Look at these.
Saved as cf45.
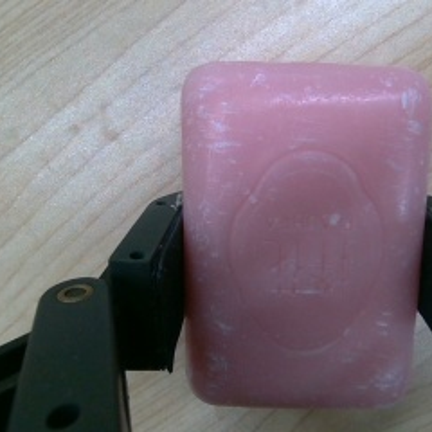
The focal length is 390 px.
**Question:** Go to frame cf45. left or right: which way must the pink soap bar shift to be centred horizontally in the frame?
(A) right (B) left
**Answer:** (B) left

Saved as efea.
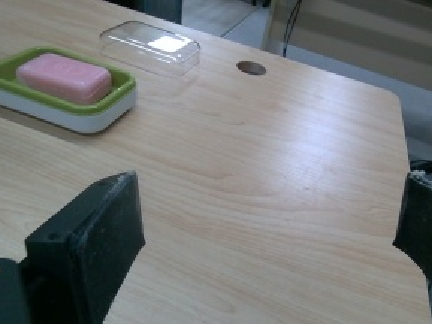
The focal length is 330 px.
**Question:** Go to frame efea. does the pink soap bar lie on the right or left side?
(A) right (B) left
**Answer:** (B) left

